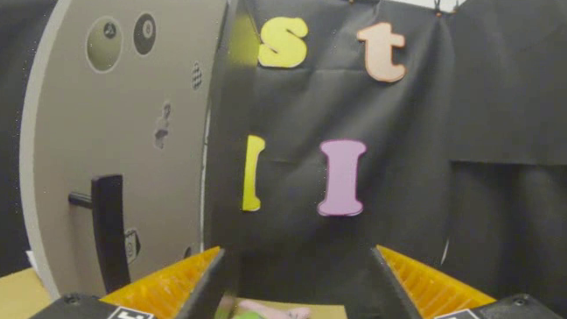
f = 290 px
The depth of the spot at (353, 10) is 98.4 cm.
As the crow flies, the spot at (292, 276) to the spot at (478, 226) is 71.1 cm.
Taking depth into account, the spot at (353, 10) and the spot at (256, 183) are 86.8 cm apart.
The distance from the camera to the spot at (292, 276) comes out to 103.5 cm.
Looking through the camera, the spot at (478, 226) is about 76.1 cm away.
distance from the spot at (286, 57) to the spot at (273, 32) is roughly 13.1 cm
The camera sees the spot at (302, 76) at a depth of 100.6 cm.
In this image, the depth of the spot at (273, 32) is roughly 99.3 cm.
